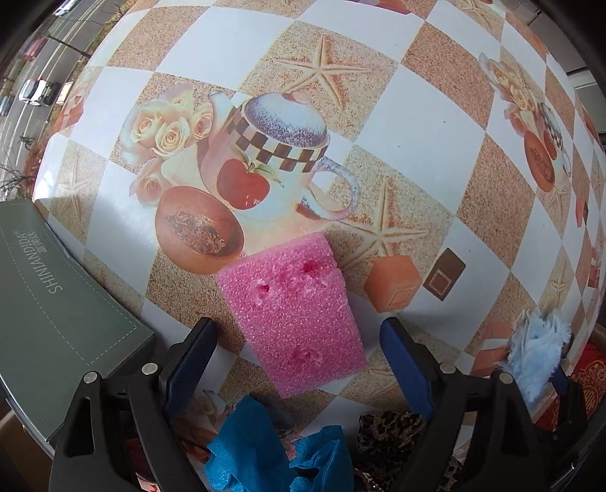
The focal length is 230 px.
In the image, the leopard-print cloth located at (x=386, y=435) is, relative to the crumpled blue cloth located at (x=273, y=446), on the right.
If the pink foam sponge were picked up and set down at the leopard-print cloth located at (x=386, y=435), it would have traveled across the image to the right.
